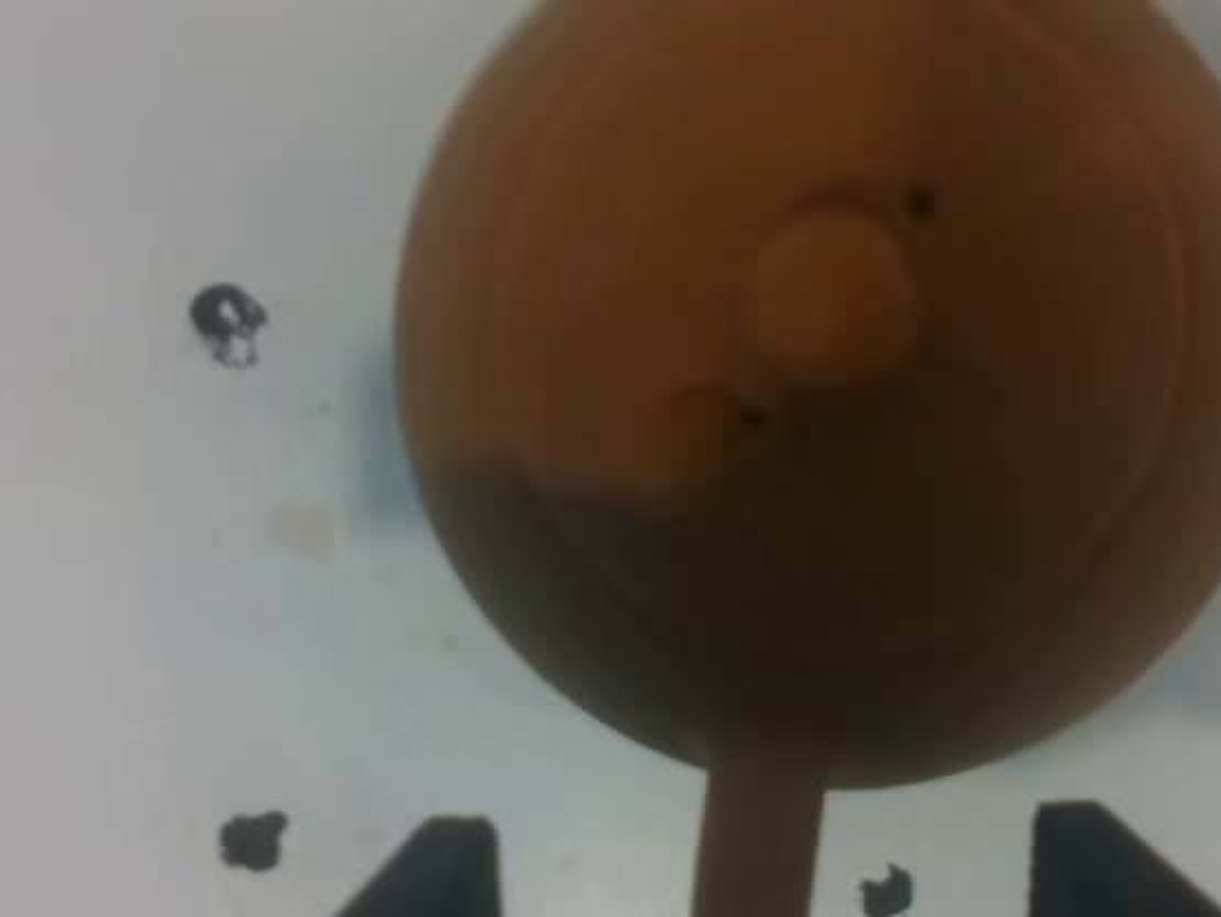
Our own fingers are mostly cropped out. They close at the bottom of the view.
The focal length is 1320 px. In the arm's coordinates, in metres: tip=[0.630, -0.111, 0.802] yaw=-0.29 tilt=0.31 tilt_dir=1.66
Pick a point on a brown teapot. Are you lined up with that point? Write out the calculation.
Brown teapot: pixel (849, 375)
Spot straight below the gripper: (754, 866)
Offset right in the picture: about 0.009 m
Offset up in the picture: about 0.044 m
Picture right, in the arm's axes = (cos(yaw), sin(yaw)) = (cos(-0.29), sin(-0.29)) = (0.958, -0.286)
Picture up, in the arm's axes = (-sin(yaw), cos(yaw)) = (0.286, 0.958)
Move = offset right * picture right + offset up * picture up = 0.009 * (0.958, -0.286) + 0.044 * (0.286, 0.958) = (0.021, 0.040) m
New position = tip + move = (0.630, -0.111) + (0.021, 0.040) = (0.651, -0.071) m
Distance to move = sqrt(0.021^2 + 0.040^2) = 0.045 m
Lined up (within 0.02 m)? 0.045 >= 0.02, so no
